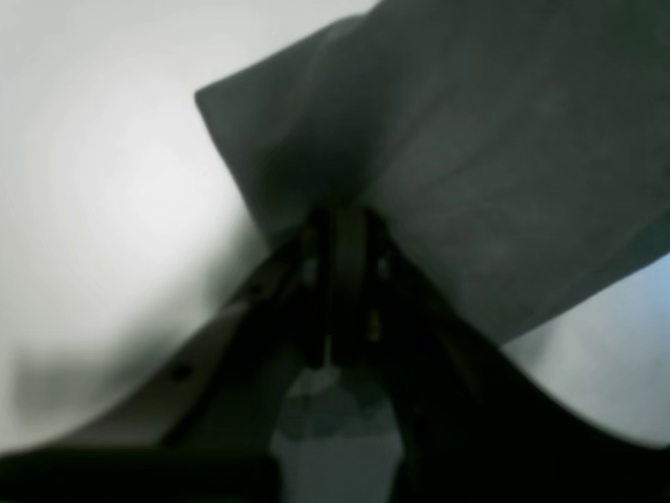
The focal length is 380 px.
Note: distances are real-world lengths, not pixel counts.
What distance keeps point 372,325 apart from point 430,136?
0.062 meters

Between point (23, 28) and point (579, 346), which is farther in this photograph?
point (579, 346)

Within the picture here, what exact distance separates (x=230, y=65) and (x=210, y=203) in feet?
0.132

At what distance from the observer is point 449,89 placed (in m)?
0.116

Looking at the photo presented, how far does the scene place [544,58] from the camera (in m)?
0.118

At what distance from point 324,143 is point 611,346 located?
156mm

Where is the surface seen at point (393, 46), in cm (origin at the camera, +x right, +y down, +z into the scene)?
(1.7, -5.8, 10.8)

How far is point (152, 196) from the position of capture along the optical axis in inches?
4.45

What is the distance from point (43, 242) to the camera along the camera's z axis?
0.110 metres

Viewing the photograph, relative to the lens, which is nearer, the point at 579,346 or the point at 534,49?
the point at 534,49

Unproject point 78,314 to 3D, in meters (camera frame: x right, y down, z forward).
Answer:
(-0.078, 0.019, 0.116)

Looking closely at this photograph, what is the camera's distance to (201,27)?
10.5 cm

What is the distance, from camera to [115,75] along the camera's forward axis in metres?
0.104

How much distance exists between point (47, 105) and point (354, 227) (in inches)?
3.47

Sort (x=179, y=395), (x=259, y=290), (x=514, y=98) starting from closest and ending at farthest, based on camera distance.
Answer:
1. (x=179, y=395)
2. (x=259, y=290)
3. (x=514, y=98)

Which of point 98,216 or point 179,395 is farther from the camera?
point 98,216

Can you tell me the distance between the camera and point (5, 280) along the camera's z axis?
0.359 ft

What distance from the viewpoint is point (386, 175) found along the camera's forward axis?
121 mm

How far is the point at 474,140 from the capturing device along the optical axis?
0.398 ft

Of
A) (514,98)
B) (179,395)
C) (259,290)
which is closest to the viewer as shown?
(179,395)

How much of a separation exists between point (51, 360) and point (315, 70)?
0.118m

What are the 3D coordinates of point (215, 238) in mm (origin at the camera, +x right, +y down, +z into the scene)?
(-37, -4, 119)
